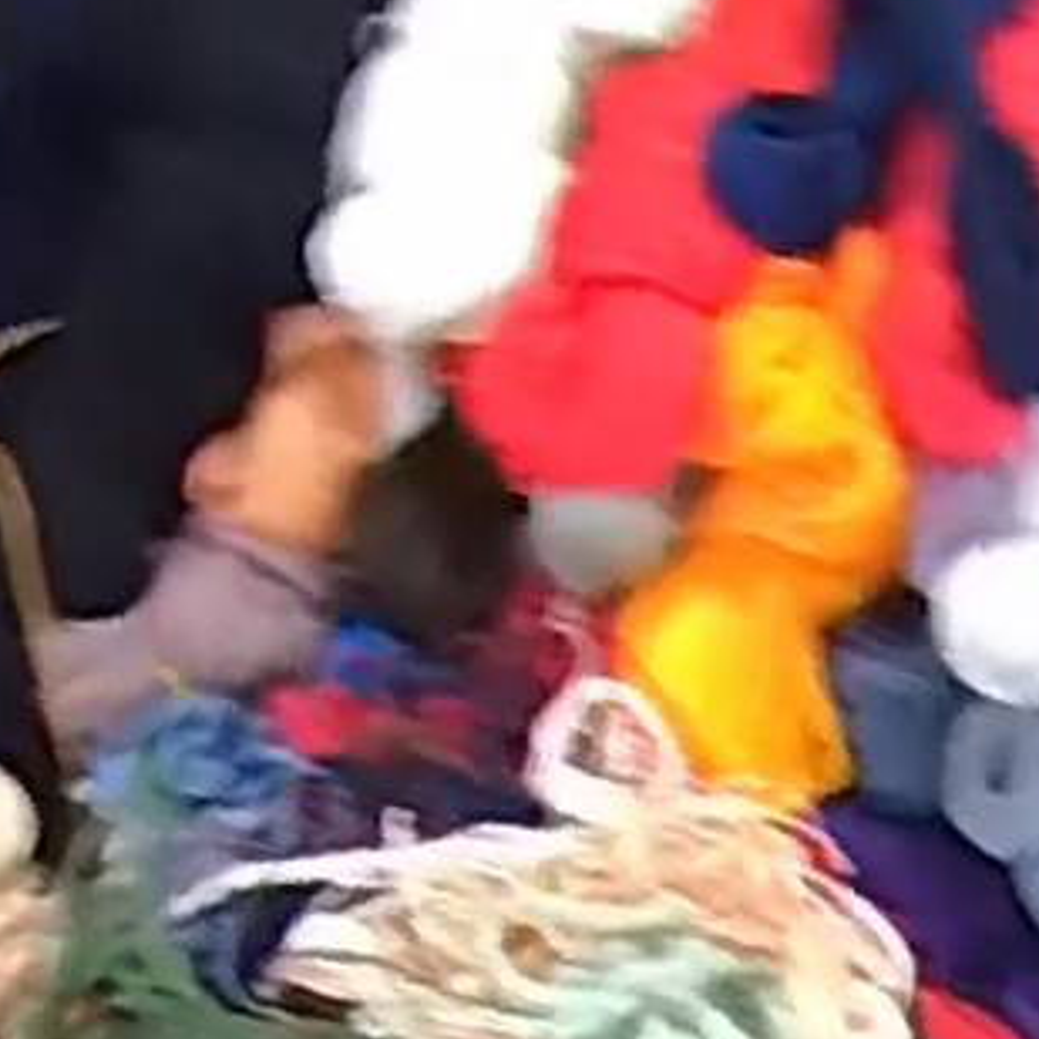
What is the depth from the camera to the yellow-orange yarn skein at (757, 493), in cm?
65.6
